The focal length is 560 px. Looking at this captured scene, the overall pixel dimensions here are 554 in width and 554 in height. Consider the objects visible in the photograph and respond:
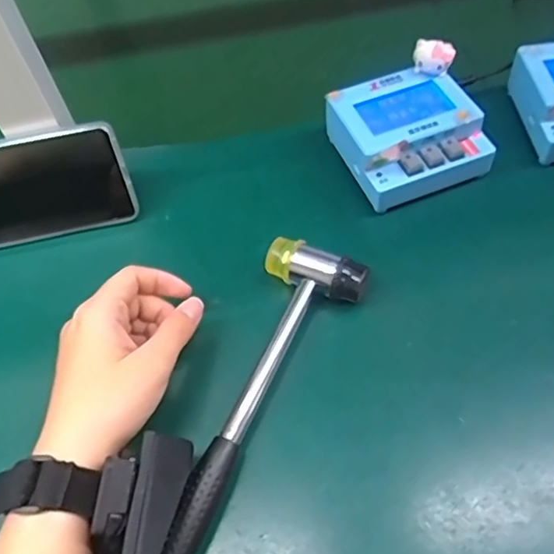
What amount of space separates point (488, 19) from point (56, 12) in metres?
0.578

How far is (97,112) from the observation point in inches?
33.87

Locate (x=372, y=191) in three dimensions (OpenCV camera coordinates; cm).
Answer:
(7.2, -6.4, 41.0)

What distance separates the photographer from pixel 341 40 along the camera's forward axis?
81.4 cm

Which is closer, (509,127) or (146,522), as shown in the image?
(146,522)

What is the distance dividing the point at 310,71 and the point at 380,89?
0.470 metres

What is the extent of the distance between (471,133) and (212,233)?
0.714 ft

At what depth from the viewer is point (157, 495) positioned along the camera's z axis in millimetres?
288

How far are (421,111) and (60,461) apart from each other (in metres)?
0.335

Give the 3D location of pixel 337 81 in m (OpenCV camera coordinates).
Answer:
(0.096, -0.310, 0.858)

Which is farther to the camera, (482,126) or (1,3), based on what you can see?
(482,126)

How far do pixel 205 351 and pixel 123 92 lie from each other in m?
0.624

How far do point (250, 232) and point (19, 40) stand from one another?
0.664 feet

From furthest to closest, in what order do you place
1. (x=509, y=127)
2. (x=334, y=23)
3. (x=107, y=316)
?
(x=334, y=23), (x=509, y=127), (x=107, y=316)

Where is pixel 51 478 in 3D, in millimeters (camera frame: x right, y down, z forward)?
(-107, 96, 280)

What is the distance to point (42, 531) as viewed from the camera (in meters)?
0.276

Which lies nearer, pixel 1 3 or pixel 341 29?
pixel 1 3

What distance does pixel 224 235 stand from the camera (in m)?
0.437

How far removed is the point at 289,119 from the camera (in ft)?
3.009

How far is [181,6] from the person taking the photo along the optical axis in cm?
82.2

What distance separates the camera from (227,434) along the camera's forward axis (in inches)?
12.78

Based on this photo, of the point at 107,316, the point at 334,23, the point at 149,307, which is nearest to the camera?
the point at 107,316

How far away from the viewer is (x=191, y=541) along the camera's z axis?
30.4 cm
